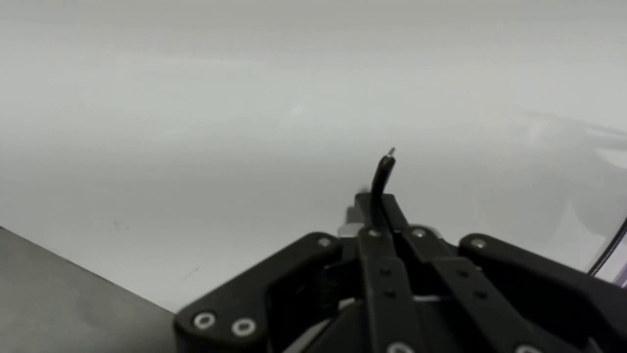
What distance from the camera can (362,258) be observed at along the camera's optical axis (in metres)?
0.105

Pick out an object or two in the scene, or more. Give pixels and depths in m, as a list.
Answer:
- dark stub [383, 172]: 0.158 m

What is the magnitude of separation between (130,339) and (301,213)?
0.328 ft

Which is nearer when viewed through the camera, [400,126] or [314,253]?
[314,253]

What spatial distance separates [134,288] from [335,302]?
0.318 feet

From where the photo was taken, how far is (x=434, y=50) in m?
0.185

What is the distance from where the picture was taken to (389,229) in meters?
0.137

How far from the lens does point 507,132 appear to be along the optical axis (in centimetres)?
21.4

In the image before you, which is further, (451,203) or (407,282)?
(451,203)

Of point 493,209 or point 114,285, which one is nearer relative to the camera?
point 114,285

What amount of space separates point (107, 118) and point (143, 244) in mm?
56

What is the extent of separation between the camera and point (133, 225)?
156 mm

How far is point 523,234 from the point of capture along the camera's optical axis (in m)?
0.241

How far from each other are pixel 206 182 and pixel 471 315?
0.120 metres

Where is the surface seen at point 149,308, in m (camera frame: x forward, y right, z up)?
(0.170, -0.078, -0.061)

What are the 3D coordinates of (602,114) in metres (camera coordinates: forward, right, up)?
(0.241, 0.193, 0.043)

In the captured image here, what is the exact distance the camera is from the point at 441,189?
8.20 inches

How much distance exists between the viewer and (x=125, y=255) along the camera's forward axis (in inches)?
6.24
